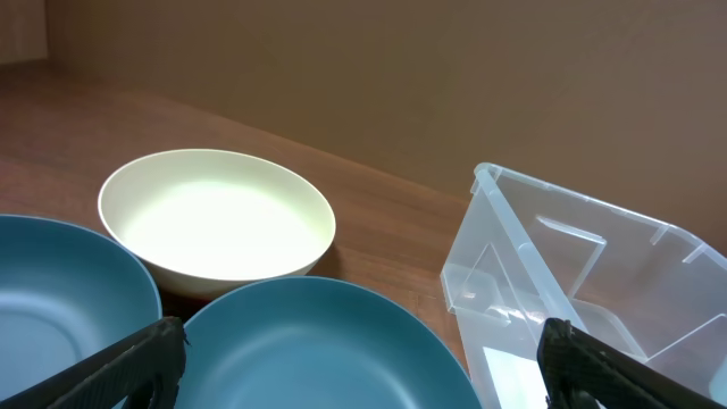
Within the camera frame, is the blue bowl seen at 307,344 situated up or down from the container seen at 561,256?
down
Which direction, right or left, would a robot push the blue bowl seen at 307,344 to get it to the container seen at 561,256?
right
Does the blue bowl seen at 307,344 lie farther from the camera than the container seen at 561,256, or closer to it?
closer
